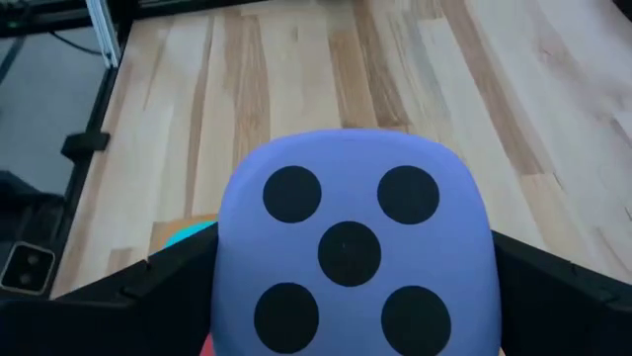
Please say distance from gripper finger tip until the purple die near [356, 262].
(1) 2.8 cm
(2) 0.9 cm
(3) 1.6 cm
(1)
